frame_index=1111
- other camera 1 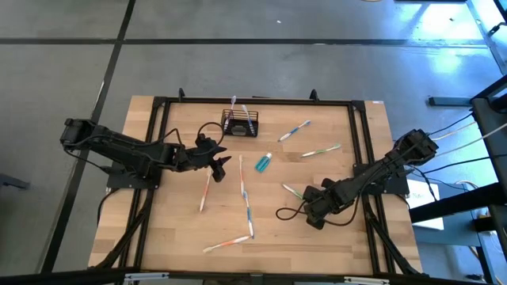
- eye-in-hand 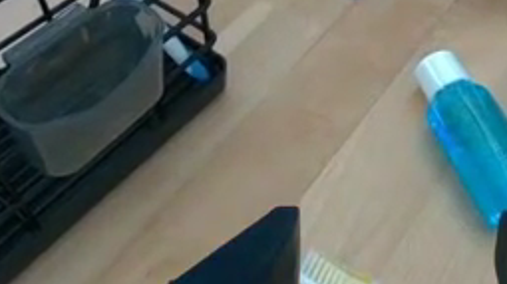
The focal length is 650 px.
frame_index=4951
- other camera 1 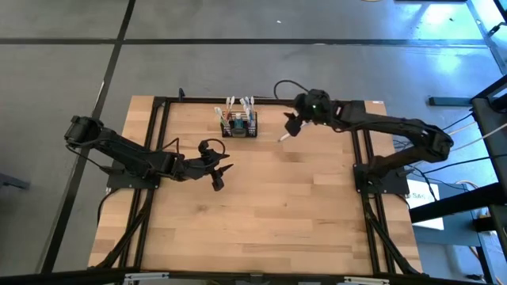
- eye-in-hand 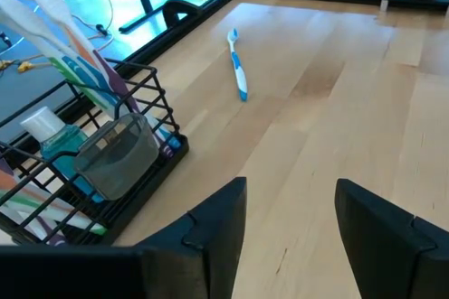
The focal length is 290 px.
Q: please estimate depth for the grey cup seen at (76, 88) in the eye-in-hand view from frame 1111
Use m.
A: 0.211
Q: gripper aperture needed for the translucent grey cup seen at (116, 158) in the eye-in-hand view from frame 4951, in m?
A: 0.062
